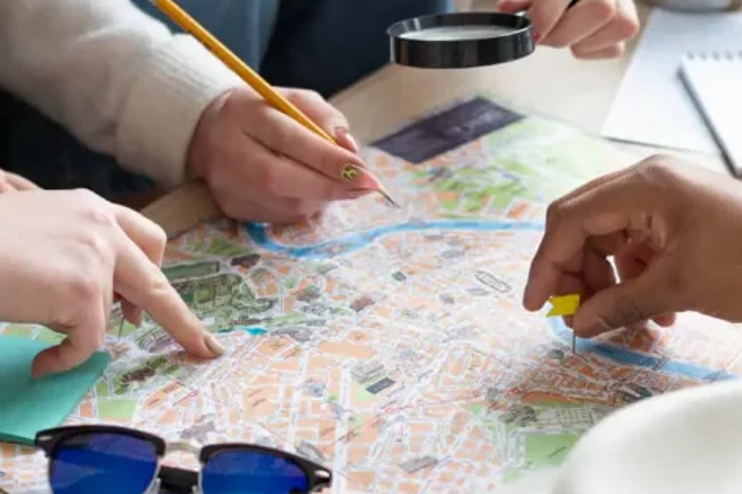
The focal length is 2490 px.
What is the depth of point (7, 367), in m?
1.218
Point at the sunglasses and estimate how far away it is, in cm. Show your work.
Pixel: (143, 471)
Opposite edges: (47, 463), (327, 486)
Apparent size = sqrt((327 - 47)^2 + (486 - 463)^2) = 281 px
Actual size: about 12.9 cm
Depth = focal length * actual size / apparent size = 2490 * 12.9 / 281 = 114.3 cm
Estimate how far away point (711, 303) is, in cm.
124.1
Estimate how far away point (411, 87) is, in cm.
150.2
